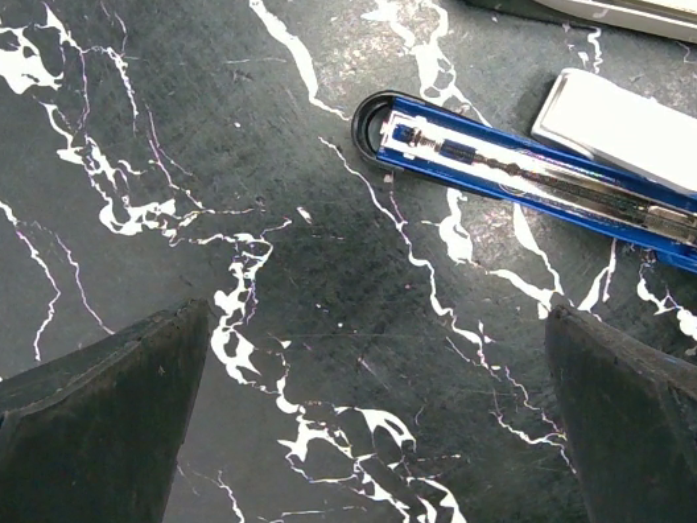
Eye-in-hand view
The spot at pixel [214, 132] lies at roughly 9.1 in from the camera.
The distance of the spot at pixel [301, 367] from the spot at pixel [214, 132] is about 4.1 in.
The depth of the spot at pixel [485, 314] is 9.6 in.
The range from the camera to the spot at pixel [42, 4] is 8.7 in.
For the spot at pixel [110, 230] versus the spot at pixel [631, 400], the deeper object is the spot at pixel [110, 230].
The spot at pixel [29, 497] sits 3.1 in from the camera.
